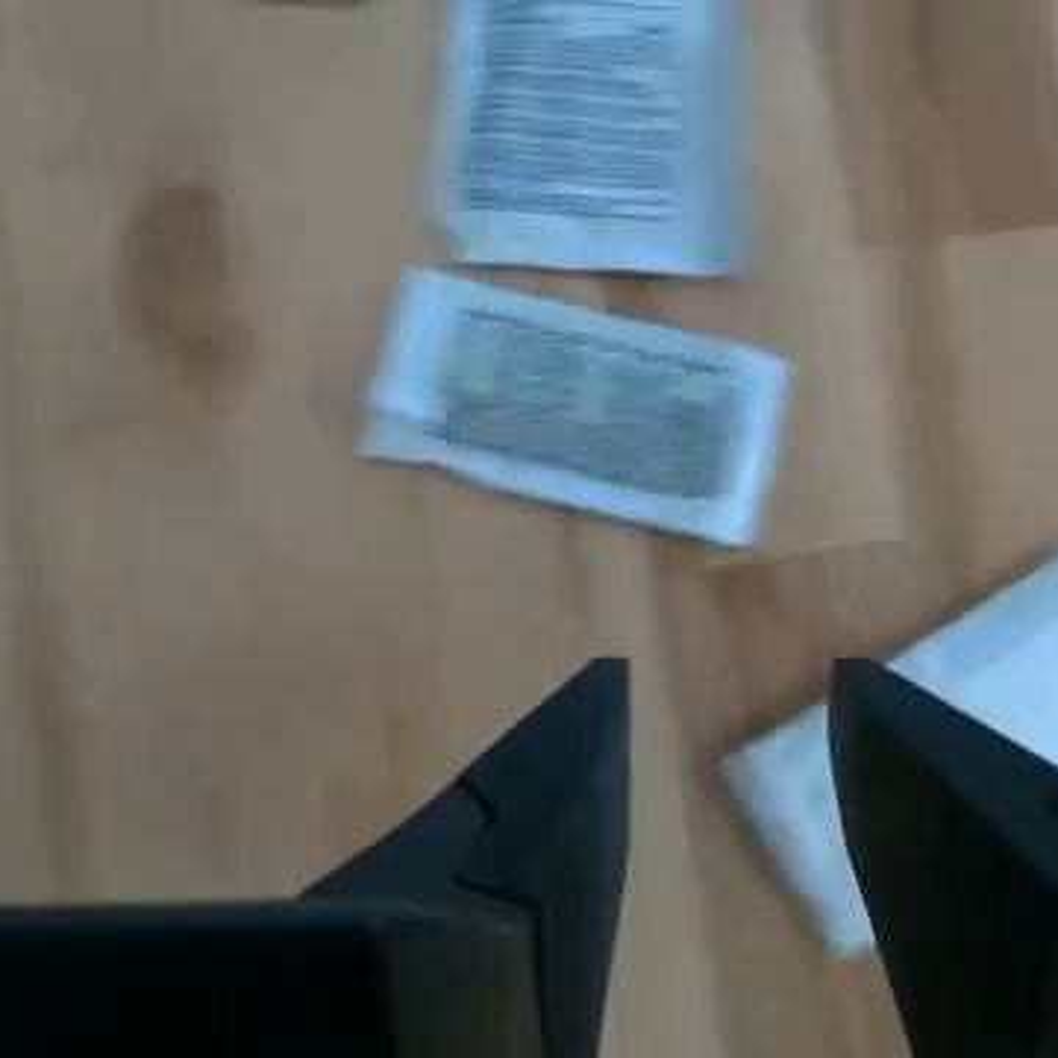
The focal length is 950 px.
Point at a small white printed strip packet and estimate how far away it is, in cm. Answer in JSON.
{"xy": [598, 412], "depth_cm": 15.4}
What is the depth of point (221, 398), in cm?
14.8
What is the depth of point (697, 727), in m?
0.154
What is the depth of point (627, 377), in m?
0.155
